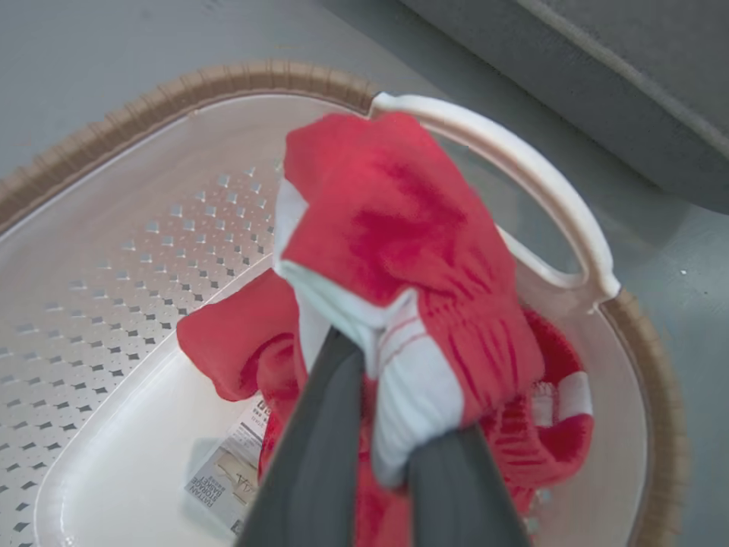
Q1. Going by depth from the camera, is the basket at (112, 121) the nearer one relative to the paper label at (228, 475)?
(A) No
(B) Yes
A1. (B)

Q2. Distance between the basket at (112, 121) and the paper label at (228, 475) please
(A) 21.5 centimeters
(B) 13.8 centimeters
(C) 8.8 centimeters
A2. (A)

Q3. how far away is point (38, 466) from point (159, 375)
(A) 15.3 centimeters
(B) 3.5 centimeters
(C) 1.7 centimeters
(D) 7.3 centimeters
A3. (D)

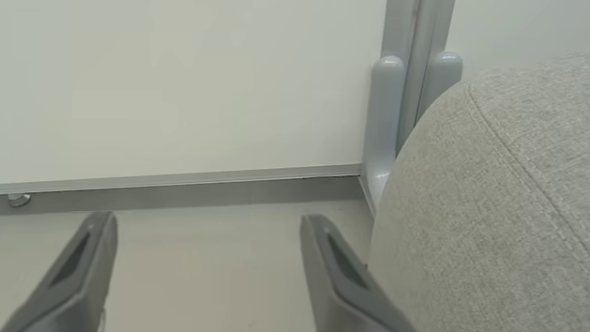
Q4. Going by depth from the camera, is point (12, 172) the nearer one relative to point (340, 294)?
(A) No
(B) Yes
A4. (A)

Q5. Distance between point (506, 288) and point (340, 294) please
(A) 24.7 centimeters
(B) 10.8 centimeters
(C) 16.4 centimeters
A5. (C)

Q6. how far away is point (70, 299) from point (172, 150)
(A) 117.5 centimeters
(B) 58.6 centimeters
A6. (B)

